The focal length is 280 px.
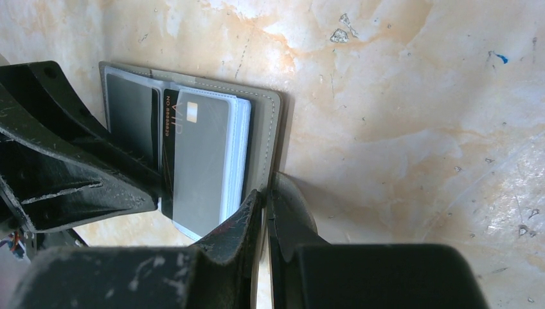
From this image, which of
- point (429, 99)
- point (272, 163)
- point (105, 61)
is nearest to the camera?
point (429, 99)

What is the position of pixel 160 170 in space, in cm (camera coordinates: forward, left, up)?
(18.9, 7.7, -0.9)

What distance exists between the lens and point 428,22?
103mm

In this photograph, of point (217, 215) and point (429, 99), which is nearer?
point (429, 99)

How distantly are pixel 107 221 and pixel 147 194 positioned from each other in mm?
128

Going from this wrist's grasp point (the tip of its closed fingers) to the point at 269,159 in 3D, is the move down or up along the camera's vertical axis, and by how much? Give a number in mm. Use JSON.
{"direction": "up", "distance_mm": 19}

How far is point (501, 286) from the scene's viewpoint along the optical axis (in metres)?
0.105

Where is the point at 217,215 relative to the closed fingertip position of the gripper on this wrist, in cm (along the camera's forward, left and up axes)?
(1.6, 2.9, -1.5)

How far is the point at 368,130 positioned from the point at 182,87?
0.110m

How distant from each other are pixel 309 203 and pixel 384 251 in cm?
11.0

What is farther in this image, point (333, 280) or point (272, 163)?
point (272, 163)

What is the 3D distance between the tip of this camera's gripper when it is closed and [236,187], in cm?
1.7

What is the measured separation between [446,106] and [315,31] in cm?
6.4

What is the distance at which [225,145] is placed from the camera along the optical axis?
5.95 inches

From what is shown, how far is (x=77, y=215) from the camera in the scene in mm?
179

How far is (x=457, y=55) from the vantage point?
0.328 ft

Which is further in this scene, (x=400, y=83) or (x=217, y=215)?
(x=217, y=215)

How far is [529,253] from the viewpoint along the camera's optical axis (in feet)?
0.323

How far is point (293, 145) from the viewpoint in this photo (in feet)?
0.467

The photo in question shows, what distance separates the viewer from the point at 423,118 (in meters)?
0.109

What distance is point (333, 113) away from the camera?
0.421 ft

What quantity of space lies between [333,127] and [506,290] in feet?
0.299

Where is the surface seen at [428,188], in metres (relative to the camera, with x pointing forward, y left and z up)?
(0.112, -0.063, -0.013)

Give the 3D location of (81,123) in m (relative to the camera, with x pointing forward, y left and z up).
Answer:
(0.182, 0.127, 0.021)

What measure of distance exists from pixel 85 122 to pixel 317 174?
6.25 inches

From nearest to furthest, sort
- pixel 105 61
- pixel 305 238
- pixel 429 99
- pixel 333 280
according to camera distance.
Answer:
pixel 333 280 < pixel 305 238 < pixel 429 99 < pixel 105 61

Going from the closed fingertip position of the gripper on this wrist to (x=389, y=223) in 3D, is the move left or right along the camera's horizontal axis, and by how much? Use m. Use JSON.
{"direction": "right", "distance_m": 0.056}
